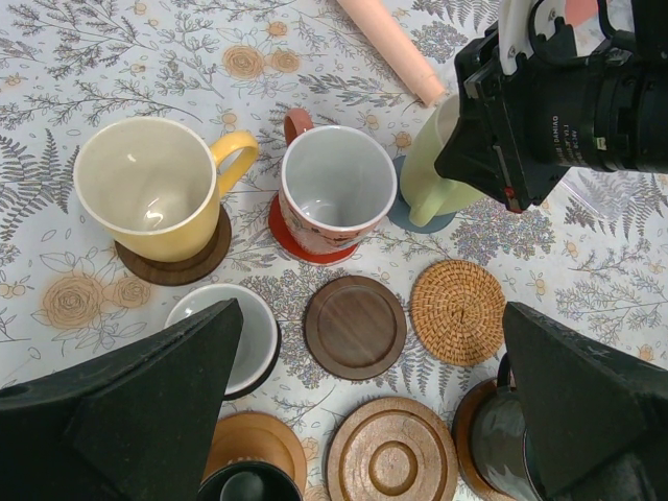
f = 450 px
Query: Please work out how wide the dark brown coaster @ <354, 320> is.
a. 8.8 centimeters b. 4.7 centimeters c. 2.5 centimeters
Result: a
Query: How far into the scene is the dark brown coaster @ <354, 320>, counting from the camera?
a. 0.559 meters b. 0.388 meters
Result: b
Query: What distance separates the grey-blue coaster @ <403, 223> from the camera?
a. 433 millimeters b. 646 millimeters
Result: a
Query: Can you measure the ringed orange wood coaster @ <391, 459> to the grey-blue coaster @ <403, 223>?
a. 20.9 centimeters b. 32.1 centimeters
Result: a
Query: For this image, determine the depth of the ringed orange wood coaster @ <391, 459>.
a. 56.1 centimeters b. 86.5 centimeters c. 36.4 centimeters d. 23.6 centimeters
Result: c
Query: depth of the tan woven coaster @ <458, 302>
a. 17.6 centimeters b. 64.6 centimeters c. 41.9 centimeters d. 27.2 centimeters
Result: c
